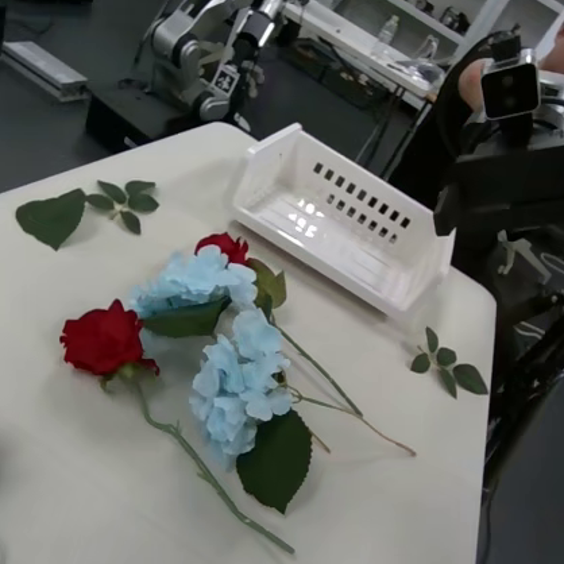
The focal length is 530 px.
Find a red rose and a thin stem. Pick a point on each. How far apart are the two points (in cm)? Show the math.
Red rose: pixel (114, 337), depth ≈ 50.9 cm
Thin stem: pixel (134, 386), depth ≈ 55.5 cm
Offset in the image plane ≈ 5.2 cm
Depth offset = 55.5 − 50.9 = 4.6 cm
Distance = √(offset in the image plane² + depth offset²) = √(5.2² + 4.6²) = 6.9 cm
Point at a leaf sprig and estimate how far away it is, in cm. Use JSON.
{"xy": [444, 362], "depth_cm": 85.1}
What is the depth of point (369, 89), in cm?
497.9
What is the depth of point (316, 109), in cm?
429.8
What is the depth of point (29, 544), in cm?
40.4
